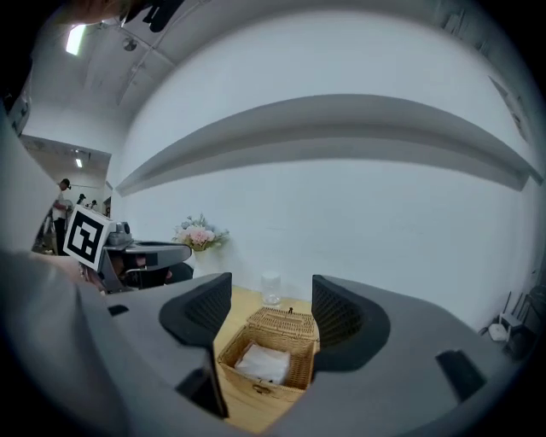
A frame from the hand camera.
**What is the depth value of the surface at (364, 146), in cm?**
40.5 centimeters

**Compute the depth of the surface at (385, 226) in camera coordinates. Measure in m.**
0.380 meters

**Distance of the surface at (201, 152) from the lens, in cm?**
69.3 centimeters

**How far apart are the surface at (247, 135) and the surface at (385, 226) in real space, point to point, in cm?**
70.4 centimeters

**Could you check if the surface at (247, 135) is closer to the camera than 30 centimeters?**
no

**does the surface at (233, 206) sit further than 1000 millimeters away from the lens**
no

